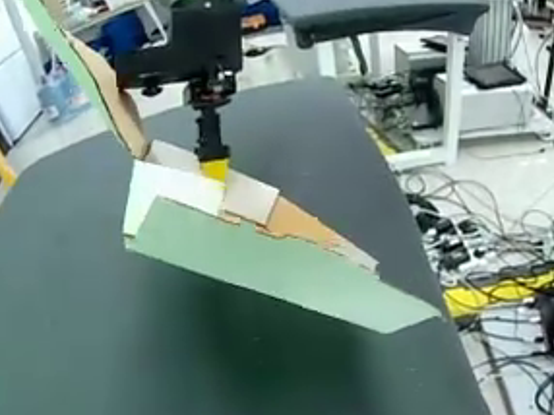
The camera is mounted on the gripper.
[request] Tell me how far into the scene the point at (x=543, y=212) sits, measured from the camera.
A: 2.4 feet B: 4.6 feet
[reply] B
[request] What's the z-distance of the point at (x=551, y=225) from the camera?
A: 4.4 feet B: 2.3 feet
[reply] A
[request] Please identify which of the point at (x=76, y=276) and the point at (x=549, y=320) is nearest the camera.
A: the point at (x=76, y=276) B: the point at (x=549, y=320)
[reply] A
